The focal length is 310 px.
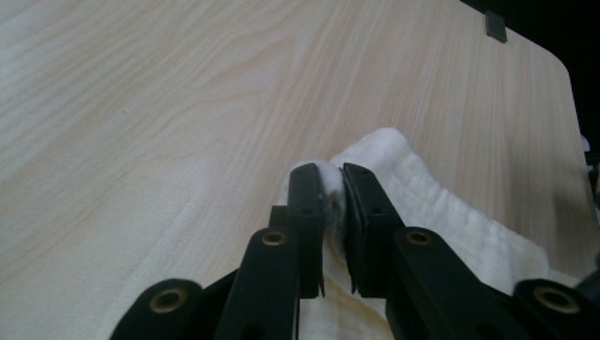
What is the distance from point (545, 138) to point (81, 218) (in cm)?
30.2

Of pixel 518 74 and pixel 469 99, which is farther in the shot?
pixel 518 74

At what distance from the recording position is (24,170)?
0.119m

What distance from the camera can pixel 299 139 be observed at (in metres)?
0.166

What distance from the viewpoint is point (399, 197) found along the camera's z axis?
162 millimetres

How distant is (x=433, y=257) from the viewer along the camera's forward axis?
0.205 feet

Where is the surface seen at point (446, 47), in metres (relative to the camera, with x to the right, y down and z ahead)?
(0.124, -0.104, 0.258)

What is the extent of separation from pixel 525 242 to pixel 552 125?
13.7 centimetres

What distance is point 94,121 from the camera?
0.451ft

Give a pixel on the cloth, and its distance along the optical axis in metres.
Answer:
[439,213], 0.163 metres

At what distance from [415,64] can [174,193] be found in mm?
196

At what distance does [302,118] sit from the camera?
0.174m

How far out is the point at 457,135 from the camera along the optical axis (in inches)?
8.12

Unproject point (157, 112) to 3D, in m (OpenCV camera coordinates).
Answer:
(-0.069, -0.028, 0.149)

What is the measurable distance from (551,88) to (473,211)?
196mm

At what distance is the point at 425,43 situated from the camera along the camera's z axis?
252mm

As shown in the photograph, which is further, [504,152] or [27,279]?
[504,152]

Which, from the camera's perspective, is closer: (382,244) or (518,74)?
(382,244)
